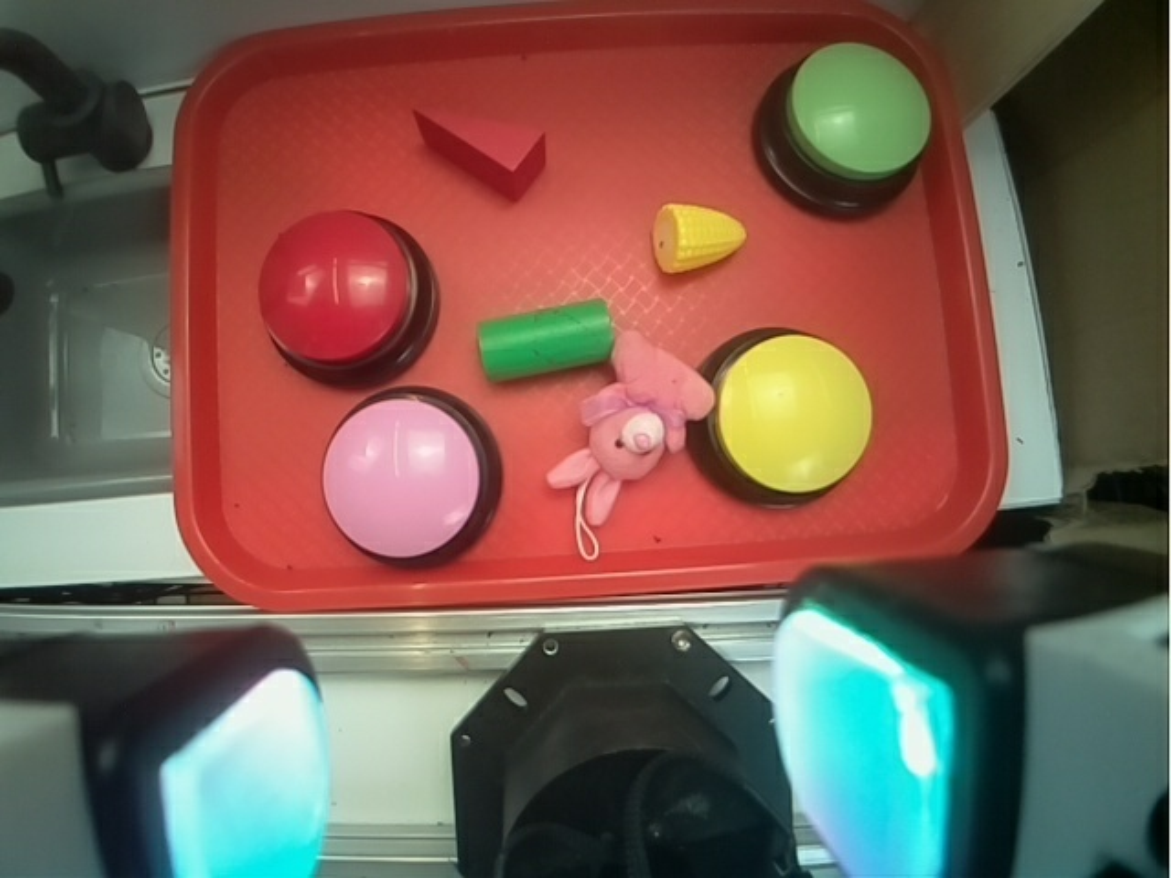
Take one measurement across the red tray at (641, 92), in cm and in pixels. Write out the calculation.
Actual span ≈ 41.7 cm
Opposite edges: (174, 331), (982, 269)
Span in the image = sqrt((982 - 174)^2 + (331 - 269)^2) = 810 px
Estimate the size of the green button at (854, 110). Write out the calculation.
Actual span ≈ 7.1 cm
Opposite edges: (790, 91), (929, 133)
Span in the image = sqrt((929 - 790)^2 + (133 - 91)^2) = 145 px
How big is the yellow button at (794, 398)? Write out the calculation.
Actual span ≈ 7.3 cm
Opposite edges: (794, 335), (794, 492)
Span in the image = 492 - 335 = 157 px
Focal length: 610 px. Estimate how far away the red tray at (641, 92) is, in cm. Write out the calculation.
Depth = focal length * actual span / span in the image = 610 * 41.7 / 810 = 31.4 cm
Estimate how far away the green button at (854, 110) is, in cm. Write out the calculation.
Depth = focal length * actual span / span in the image = 610 * 7.1 / 145 = 29.9 cm
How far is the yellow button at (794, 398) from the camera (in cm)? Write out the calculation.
Depth = focal length * actual span / span in the image = 610 * 7.3 / 157 = 28.4 cm
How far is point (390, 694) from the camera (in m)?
0.29
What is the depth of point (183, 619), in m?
0.30
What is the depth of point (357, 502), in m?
0.27
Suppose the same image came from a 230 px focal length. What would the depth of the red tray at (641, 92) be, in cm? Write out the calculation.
Depth = focal length * actual span / span in the image = 230 * 41.7 / 810 = 11.8 cm
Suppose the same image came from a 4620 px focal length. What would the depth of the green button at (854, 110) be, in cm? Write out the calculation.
Depth = focal length * actual span / span in the image = 4620 * 7.1 / 145 = 226.2 cm
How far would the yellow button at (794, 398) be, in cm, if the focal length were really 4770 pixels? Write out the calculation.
Depth = focal length * actual span / span in the image = 4770 * 7.3 / 157 = 221.8 cm
